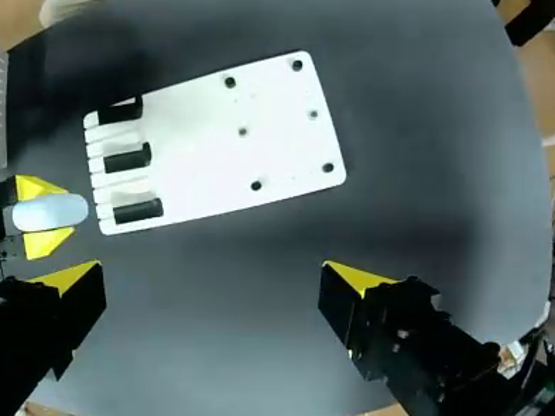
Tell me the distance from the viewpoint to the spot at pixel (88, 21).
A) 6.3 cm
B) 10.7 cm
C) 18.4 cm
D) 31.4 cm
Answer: D) 31.4 cm
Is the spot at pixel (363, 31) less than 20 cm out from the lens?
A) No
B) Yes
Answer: A) No
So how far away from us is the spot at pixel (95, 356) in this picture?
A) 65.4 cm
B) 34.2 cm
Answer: B) 34.2 cm
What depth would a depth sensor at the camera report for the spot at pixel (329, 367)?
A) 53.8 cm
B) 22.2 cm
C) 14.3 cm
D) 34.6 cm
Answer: D) 34.6 cm
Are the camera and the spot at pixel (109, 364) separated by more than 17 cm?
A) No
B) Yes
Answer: B) Yes
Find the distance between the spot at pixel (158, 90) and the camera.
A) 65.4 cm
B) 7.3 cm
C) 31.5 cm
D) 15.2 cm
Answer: C) 31.5 cm
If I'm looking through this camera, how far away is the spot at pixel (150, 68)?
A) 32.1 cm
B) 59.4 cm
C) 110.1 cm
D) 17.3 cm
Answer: A) 32.1 cm
